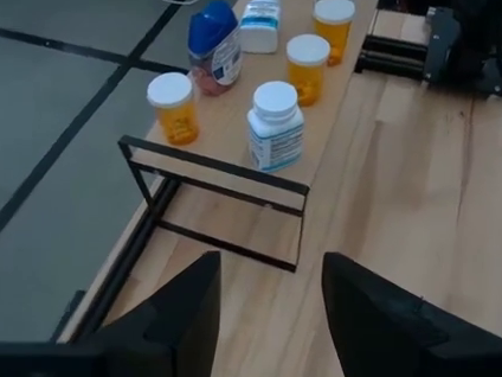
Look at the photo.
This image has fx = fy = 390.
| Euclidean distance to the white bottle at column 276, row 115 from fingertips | 24.7 centimetres |
